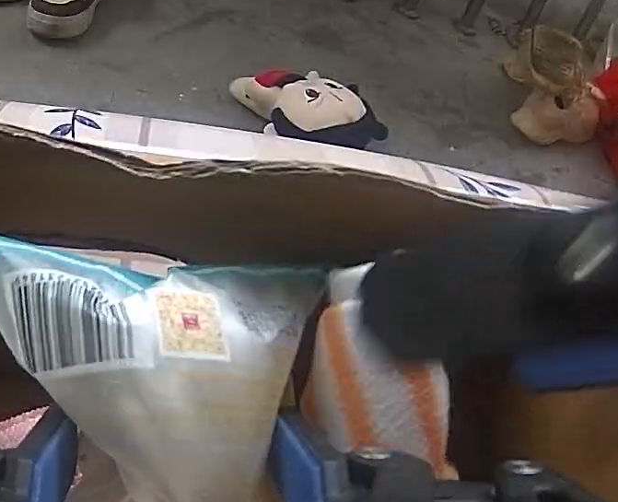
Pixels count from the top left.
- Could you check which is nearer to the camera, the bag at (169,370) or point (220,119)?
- The bag at (169,370)
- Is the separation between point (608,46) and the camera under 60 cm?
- No
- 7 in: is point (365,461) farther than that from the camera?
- No
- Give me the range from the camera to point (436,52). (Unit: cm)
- 127.5 cm
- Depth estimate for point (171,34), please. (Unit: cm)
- 106.1 cm
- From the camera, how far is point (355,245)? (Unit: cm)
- 19.4 cm
